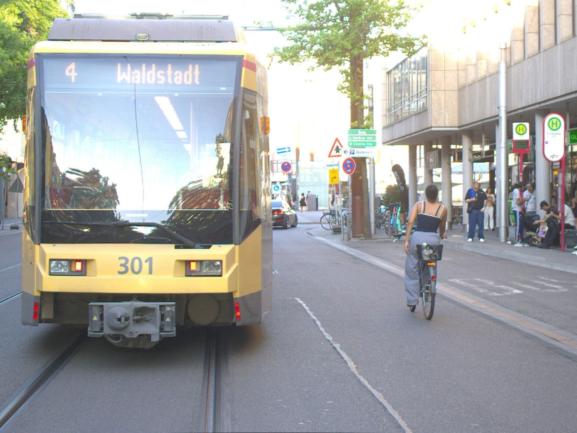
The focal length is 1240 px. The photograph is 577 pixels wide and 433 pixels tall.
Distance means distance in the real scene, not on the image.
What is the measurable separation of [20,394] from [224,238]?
2.37 metres

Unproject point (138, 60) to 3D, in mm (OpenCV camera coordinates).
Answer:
(-1381, -1423, 11355)

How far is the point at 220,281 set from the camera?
10.9 meters

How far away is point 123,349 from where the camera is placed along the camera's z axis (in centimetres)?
1052

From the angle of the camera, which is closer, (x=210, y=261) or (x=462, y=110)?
(x=210, y=261)

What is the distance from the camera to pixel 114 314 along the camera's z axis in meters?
10.3

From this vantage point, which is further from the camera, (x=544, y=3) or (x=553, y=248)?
(x=544, y=3)

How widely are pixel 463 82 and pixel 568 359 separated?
3409 centimetres

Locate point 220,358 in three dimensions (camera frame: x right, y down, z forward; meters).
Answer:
(-0.62, 1.28, 11.25)

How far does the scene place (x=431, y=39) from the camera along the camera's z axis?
1683 inches

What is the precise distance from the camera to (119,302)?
1130 cm

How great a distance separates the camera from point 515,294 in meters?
20.0

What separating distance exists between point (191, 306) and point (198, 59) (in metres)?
2.24

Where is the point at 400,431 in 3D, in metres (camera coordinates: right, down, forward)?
(0.75, 1.42, 8.26)

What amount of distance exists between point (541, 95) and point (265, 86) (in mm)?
24601

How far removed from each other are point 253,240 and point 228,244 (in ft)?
0.78

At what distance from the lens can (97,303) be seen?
11.7m

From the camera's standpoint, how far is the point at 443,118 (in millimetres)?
45715

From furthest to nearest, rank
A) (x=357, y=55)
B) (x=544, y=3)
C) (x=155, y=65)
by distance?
(x=357, y=55), (x=544, y=3), (x=155, y=65)

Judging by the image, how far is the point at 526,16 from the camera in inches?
1456

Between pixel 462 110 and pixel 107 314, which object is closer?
pixel 107 314

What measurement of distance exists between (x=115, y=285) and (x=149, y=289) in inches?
11.8

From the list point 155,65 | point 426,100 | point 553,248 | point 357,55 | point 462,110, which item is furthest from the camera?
point 426,100
